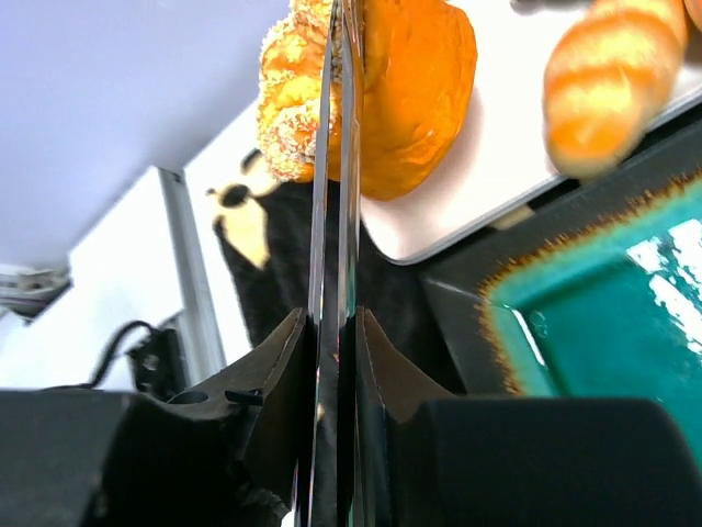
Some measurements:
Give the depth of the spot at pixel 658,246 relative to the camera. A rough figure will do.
That's 0.22 metres.
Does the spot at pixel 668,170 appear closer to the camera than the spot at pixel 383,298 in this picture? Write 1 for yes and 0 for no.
1
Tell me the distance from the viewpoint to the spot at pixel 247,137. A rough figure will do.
Somewhere near 0.44 metres.
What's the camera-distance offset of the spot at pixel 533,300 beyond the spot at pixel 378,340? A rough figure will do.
The spot at pixel 533,300 sits 0.14 metres further back.
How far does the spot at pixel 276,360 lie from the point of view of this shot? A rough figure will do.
I'd estimate 0.09 metres.
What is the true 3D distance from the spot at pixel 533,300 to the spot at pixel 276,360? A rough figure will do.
I'd say 0.20 metres.
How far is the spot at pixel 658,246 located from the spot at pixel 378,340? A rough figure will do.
Straight line: 0.19 metres.
